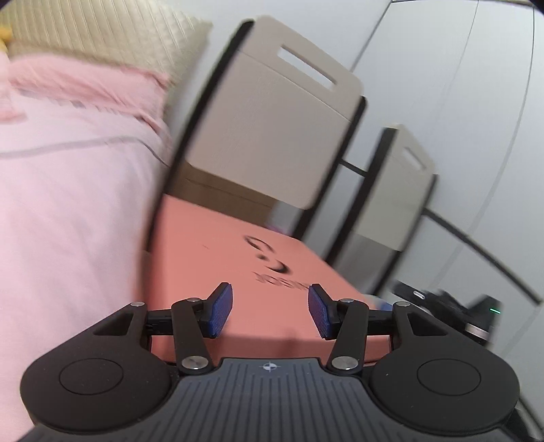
- Quick one: depth of the spot at (94,316)?
A. 55 mm B. 118 mm C. 81 mm
- B.
- What's nearer the camera in this picture, the spot at (425,323) or the pink bed located at (68,170)?
A. the spot at (425,323) B. the pink bed located at (68,170)
- A.
- How far are the pink bed located at (68,170) and the spot at (175,79) from each other?
A. 605 mm B. 382 mm C. 241 mm D. 958 mm
- D.
- Straight-line distance, the spot at (61,282) to the spot at (480,146)?
A. 4414 mm B. 9004 mm C. 1061 mm D. 2164 mm
- C.
- Camera-wise, the spot at (157,103) or the spot at (175,79), which is closer?
A. the spot at (175,79) B. the spot at (157,103)
- B.
- How far is the spot at (61,282) from me, looking through this camera?
A. 108 mm B. 205 mm
- A.
- Find the depth of the spot at (407,194).
A. 148 mm B. 324 mm C. 68 mm D. 710 mm
- D.
